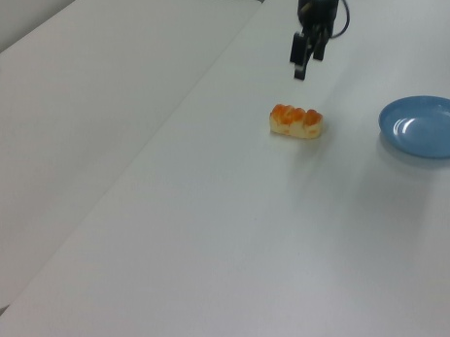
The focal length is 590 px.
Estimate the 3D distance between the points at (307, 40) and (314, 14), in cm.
4.9
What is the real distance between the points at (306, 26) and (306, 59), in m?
0.062
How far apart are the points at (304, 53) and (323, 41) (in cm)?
11.7
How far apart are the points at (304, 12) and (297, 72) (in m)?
0.118
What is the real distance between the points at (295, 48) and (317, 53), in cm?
13.2
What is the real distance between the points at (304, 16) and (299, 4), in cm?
2.4
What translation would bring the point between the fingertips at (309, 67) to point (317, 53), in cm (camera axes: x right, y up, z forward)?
1.9, 3.1, 2.6
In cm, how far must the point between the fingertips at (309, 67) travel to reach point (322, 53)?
4.6
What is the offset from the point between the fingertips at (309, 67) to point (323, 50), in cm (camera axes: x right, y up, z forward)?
2.9, 3.5, 1.6
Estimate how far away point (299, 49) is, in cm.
109.5
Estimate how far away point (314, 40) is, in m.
1.120
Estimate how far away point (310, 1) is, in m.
1.077
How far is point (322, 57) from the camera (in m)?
1.218
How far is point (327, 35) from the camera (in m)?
1.167
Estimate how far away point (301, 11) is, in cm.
109.6
